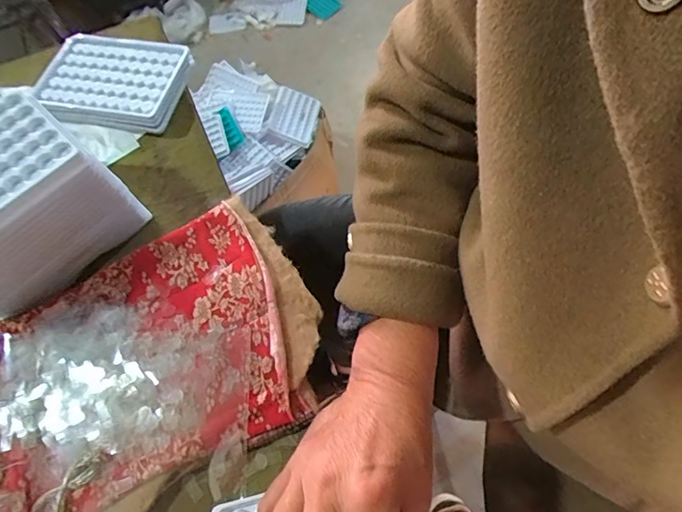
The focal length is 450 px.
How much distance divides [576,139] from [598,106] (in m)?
0.014

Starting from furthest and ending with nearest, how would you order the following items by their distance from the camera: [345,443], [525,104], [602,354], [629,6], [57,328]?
1. [57,328]
2. [345,443]
3. [602,354]
4. [525,104]
5. [629,6]

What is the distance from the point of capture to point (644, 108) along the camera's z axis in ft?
0.410

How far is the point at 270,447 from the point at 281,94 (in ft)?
2.618

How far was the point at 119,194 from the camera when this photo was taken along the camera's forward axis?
333 millimetres

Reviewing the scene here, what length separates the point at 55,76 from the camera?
42.5 centimetres

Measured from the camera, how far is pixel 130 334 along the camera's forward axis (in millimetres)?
321

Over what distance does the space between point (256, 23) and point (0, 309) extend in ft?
4.836

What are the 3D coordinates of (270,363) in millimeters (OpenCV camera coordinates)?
(-48, 73, 308)

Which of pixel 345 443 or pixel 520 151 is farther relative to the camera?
pixel 345 443

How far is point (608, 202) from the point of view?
18.4 cm

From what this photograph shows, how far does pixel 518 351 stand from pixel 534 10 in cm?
14.7

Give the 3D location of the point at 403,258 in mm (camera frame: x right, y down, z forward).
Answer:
(40, 1, 291)

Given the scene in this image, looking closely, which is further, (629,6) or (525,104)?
(525,104)

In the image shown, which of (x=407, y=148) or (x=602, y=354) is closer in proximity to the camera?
(x=602, y=354)

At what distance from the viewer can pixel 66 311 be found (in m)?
0.326

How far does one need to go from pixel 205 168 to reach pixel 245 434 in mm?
231

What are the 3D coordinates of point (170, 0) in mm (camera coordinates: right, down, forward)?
(-560, -839, 1483)

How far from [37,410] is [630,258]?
0.350m

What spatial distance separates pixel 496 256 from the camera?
20.9cm

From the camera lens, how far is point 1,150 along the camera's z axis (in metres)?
0.293

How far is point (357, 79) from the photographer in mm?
1477

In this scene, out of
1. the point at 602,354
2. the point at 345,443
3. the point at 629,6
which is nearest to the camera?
the point at 629,6
